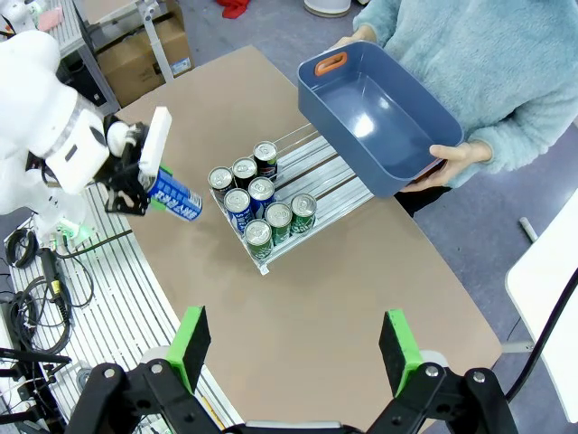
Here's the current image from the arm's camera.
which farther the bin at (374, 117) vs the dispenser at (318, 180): dispenser
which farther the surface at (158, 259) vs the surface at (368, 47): surface at (158, 259)
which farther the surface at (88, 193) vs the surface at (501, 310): surface at (501, 310)
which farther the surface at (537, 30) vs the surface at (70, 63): surface at (70, 63)
